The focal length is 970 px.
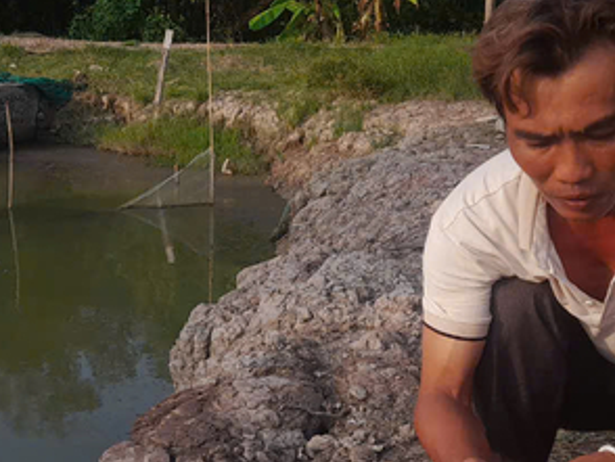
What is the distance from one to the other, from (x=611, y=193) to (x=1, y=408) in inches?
130

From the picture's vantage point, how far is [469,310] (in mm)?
1538

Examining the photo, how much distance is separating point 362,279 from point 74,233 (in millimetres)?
3833

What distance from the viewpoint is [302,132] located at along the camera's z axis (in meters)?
8.22

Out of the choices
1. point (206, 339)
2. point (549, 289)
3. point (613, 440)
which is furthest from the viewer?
point (206, 339)

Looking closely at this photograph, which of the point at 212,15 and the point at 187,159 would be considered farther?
the point at 212,15

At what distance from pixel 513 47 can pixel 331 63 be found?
7482 mm

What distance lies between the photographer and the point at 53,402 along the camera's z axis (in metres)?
4.13

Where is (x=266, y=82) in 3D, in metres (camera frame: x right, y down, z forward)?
(-0.40, -1.38, 9.25)

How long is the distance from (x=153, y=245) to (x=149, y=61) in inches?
184

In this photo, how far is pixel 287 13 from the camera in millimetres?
13772

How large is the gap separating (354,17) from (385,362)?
371 inches

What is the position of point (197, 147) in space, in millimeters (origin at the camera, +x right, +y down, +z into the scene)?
(-1004, -753, 8843)

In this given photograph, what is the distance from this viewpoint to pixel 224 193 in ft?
25.6

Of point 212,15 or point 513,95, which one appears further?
point 212,15

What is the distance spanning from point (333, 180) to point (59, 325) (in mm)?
2278

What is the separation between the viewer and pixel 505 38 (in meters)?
1.28

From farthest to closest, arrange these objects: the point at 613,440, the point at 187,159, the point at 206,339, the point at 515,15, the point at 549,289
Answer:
1. the point at 187,159
2. the point at 206,339
3. the point at 613,440
4. the point at 549,289
5. the point at 515,15

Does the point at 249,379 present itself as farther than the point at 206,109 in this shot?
No

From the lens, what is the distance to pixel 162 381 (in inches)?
171

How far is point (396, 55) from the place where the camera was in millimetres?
9247

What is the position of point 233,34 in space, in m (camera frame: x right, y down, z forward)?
(-1.14, -2.94, 14.84)

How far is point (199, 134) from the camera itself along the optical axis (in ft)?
29.2
